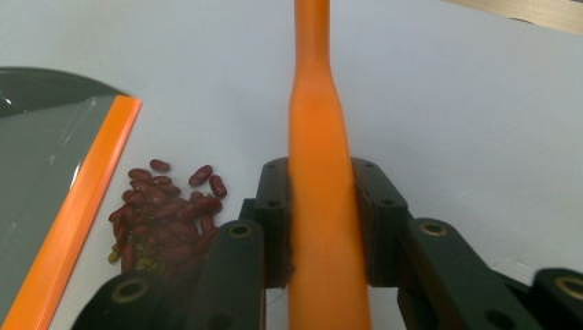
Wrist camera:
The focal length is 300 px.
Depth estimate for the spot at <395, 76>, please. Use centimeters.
22.8 centimeters
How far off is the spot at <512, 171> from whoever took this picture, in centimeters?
17.7 centimeters
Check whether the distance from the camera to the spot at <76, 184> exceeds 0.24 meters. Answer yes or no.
No
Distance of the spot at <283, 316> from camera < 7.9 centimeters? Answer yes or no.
No
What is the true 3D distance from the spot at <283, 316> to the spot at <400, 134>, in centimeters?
13.2 centimeters
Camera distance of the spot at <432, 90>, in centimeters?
21.8 centimeters
